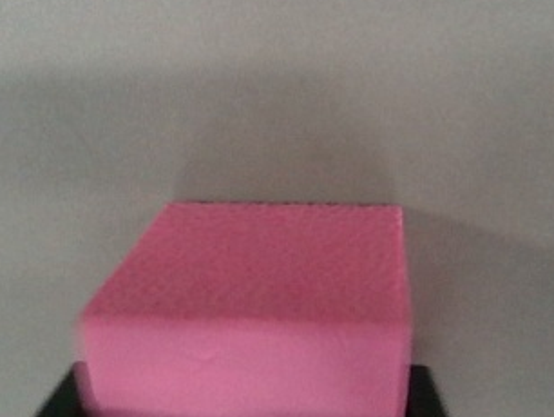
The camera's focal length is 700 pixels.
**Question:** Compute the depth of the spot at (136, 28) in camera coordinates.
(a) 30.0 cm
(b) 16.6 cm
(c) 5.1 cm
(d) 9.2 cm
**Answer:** (b)

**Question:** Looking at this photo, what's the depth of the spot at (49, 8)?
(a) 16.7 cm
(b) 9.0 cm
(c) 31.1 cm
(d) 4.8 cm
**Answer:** (a)

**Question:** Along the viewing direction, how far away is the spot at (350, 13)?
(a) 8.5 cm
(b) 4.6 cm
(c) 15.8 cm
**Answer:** (c)

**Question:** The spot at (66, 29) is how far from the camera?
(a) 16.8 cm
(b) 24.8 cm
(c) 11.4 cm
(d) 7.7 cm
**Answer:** (a)

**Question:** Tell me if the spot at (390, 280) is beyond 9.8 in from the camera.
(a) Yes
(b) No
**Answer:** (b)

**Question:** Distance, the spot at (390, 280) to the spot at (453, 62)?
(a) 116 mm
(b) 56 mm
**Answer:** (b)

